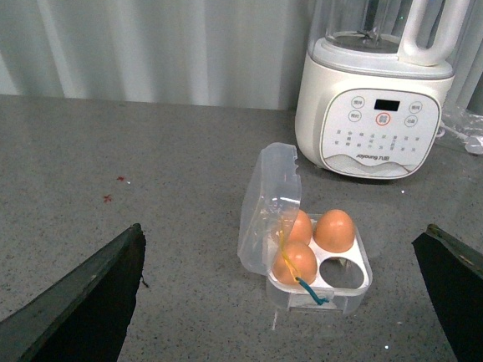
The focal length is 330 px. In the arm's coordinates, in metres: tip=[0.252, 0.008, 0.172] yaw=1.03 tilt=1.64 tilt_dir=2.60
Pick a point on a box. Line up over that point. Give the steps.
Box: pixel (262, 195)
Where the gripper would land: below the picture
Gap right in the picture ≈ 0.001 m
Gap up in the picture ≈ 0.122 m
Picture right, in the arm's axes = (cos(yaw), sin(yaw)) = (cos(1.03), sin(1.03)) = (0.515, 0.857)
Picture up, in the arm's axes = (-sin(yaw), cos(yaw)) = (-0.857, 0.515)
Move = gap right * picture right + gap up * picture up = 0.001 * (0.515, 0.857) + 0.122 * (-0.857, 0.515) = (-0.104, 0.064) m
Target = tip + move = (0.252, 0.008) + (-0.104, 0.064) = (0.148, 0.072) m
Length of the move = sqrt((-0.104)^2 + 0.064^2) = 0.122 m
Lined up before moving (within 0.02 m)? 0.122 >= 0.02, so no
